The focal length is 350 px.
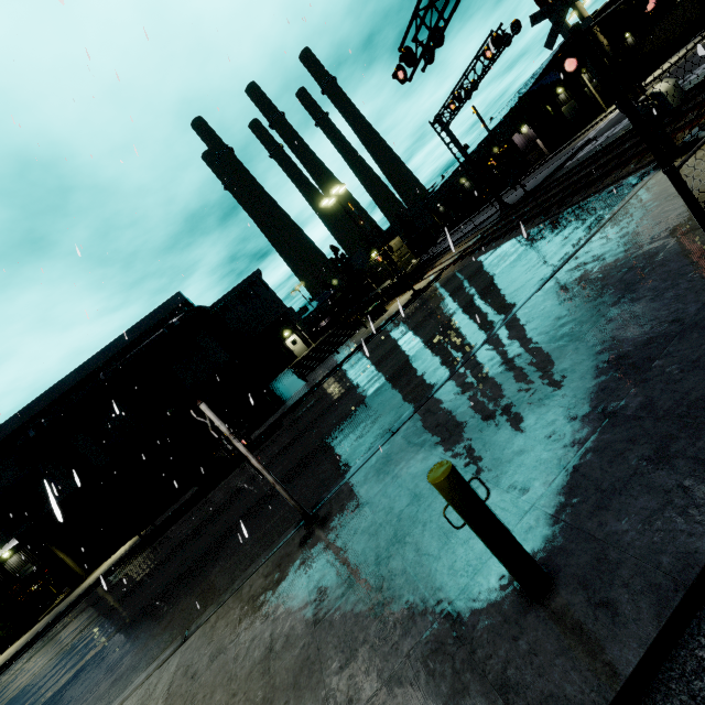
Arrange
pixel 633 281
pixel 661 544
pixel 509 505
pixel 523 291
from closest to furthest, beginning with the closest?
pixel 661 544 → pixel 509 505 → pixel 633 281 → pixel 523 291

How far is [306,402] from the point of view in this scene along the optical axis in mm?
20391

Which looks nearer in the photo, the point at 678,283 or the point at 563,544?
the point at 563,544

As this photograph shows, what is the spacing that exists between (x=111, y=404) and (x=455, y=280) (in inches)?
929

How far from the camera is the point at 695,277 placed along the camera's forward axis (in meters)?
4.34

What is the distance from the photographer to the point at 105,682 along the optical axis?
7.62 m

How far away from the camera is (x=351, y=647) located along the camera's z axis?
3.39 m

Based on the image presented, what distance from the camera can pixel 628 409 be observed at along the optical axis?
3.40 meters

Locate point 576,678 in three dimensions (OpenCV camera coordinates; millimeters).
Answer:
(1313, 1906, 2064)

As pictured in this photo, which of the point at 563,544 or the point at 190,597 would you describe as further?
the point at 190,597

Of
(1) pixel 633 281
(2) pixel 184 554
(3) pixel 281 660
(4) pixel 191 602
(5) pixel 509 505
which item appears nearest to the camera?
(5) pixel 509 505

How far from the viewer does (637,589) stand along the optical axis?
2.20 meters

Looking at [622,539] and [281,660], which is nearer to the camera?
[622,539]

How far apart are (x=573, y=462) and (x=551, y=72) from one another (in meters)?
59.7

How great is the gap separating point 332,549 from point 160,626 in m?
6.10

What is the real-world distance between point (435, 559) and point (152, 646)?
7.58 metres

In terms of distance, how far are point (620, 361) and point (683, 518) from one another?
84.3 inches

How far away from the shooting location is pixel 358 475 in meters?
6.51

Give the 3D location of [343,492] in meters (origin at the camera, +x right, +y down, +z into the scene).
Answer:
(-0.17, 2.53, 6.36)

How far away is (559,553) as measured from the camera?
2.73 meters

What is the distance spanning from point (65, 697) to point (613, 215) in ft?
57.7

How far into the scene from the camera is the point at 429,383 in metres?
8.69

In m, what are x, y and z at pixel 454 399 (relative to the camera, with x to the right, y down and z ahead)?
(1.82, 0.84, 6.30)
